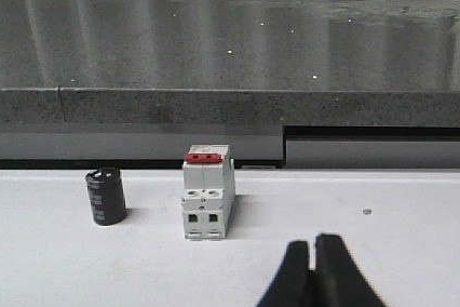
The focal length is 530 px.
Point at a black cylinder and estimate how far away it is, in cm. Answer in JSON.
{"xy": [105, 189], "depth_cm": 47.7}
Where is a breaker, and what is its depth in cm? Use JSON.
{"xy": [208, 164], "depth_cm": 46.0}
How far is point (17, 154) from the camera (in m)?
0.588
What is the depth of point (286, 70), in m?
0.615
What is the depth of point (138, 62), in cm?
65.1
